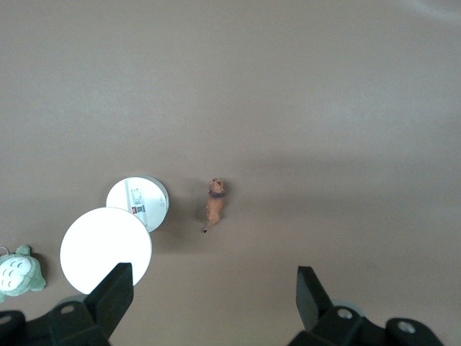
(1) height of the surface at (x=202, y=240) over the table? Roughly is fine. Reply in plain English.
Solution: It's 0.00 meters up.
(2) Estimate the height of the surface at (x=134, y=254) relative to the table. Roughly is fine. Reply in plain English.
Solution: Its height is 0.22 meters.
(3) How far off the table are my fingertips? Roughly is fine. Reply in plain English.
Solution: The tips are 0.43 meters up.
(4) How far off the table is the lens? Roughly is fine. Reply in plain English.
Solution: It's 0.58 meters up.
